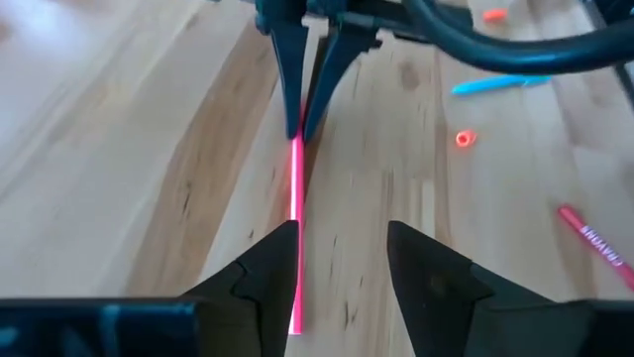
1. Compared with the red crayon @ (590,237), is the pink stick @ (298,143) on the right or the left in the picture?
Left.
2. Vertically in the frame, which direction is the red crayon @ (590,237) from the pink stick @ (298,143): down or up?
Down.
